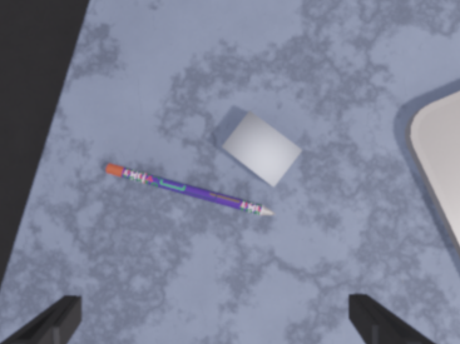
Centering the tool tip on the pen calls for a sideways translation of 0.8 inches left.
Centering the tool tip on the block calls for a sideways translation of 1.4 inches right.
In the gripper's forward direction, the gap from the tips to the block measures 10.0 inches.
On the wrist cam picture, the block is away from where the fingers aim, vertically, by 1.0 inches up.
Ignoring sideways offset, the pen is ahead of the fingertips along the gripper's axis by 10.6 inches.
